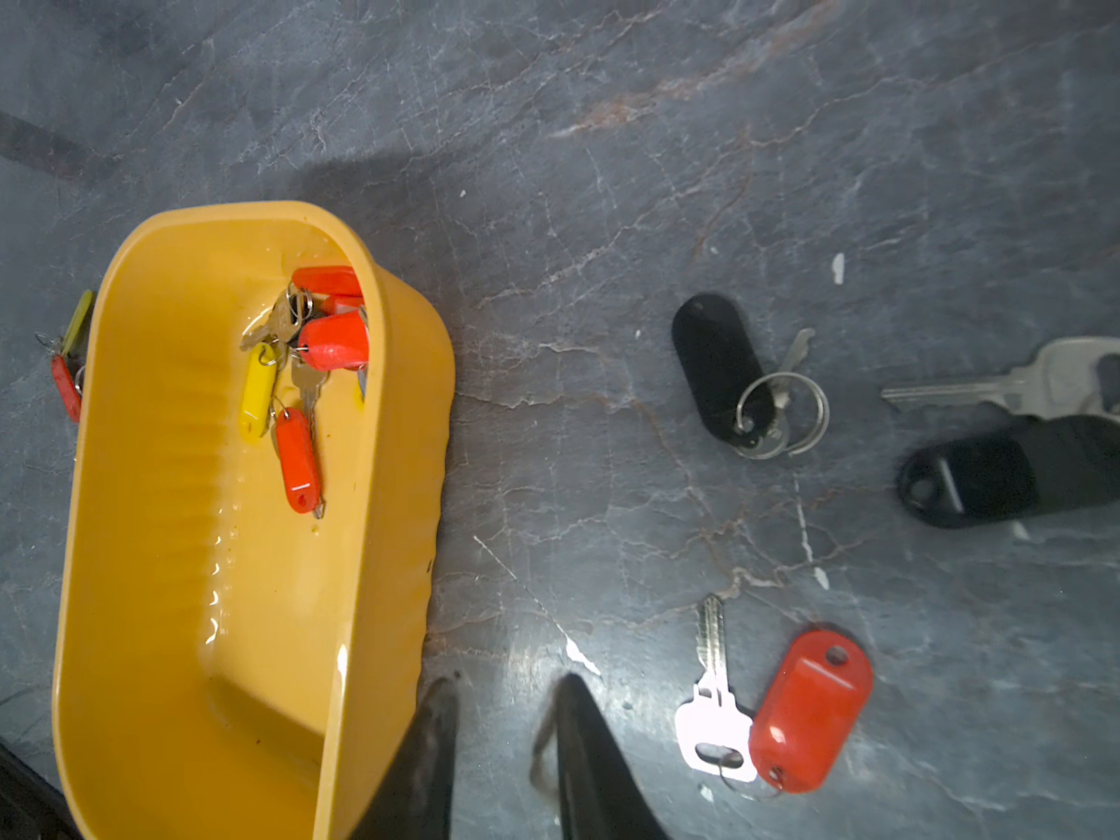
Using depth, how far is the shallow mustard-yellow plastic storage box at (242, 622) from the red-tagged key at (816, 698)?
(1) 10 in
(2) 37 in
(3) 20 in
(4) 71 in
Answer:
1
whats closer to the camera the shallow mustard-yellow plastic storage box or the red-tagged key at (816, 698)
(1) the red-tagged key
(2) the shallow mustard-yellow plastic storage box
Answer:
1
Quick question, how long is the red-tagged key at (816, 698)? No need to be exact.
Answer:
2 in
